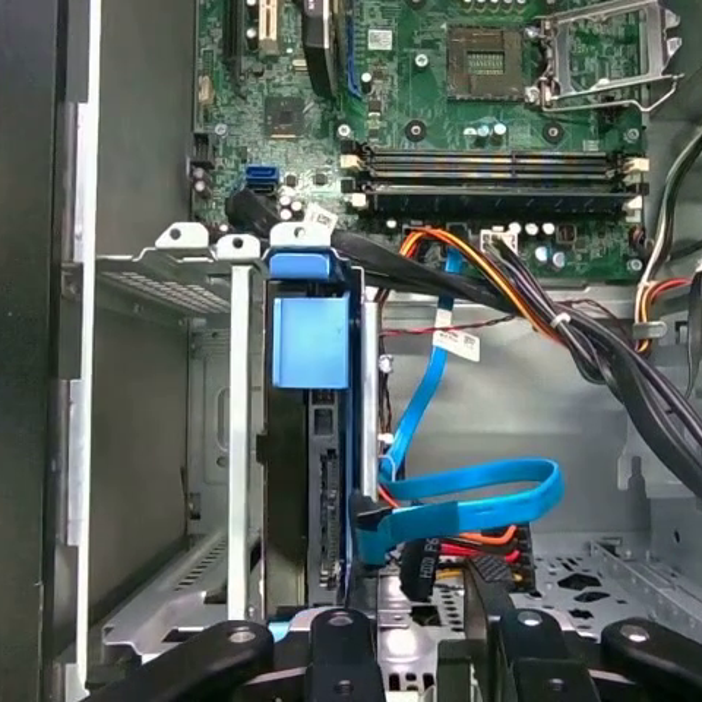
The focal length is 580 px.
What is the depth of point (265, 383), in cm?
17.2
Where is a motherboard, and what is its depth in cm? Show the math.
Location: (391, 116)
Edge pixels: (195, 140), (642, 140)
Apparent size = 642 − 195 = 447 px
True size ≈ 24.2 cm
Depth = focal length × true size / apparent size = 580 × 24.2 / 447 = 31.4 cm
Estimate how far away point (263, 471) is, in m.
0.171
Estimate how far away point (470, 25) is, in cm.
31.5
